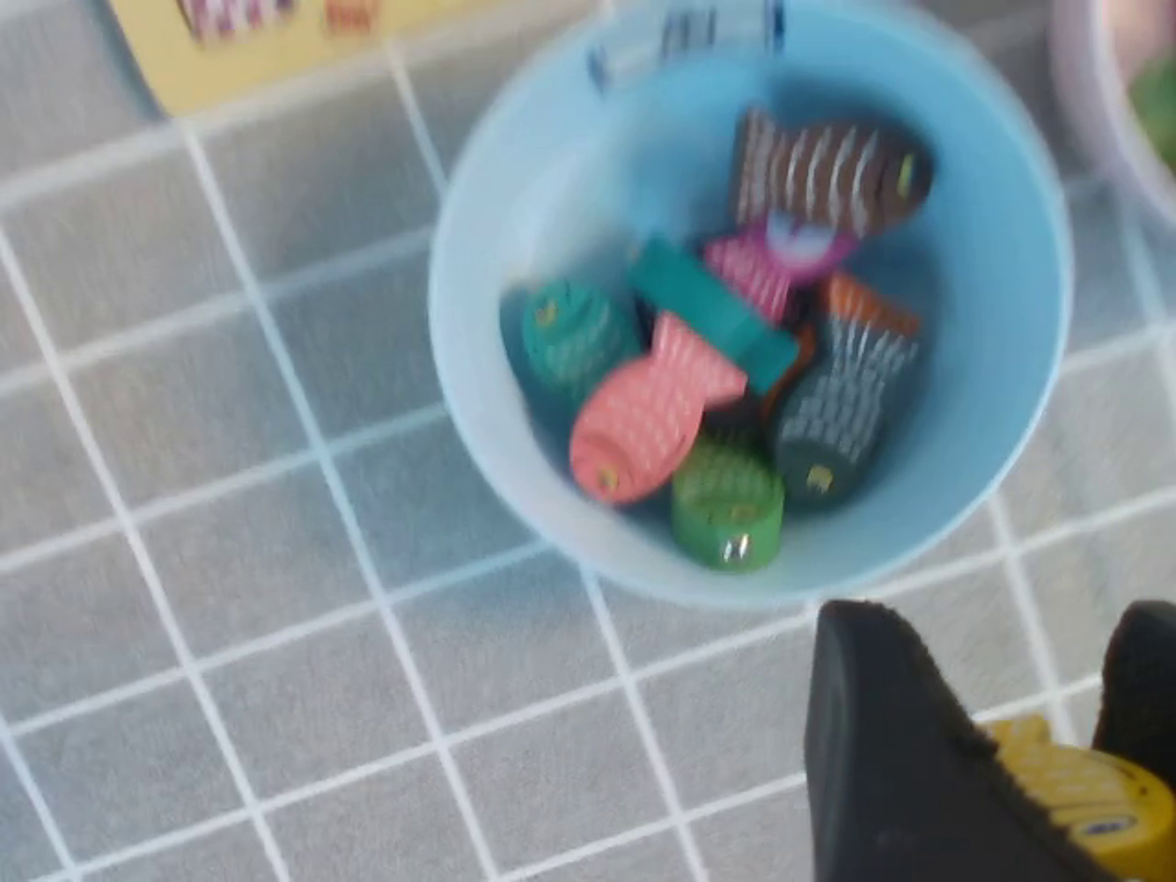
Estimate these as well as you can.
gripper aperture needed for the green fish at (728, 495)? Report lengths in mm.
22 mm.
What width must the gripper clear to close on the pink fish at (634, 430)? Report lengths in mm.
22 mm.
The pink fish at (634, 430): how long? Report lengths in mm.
39 mm.
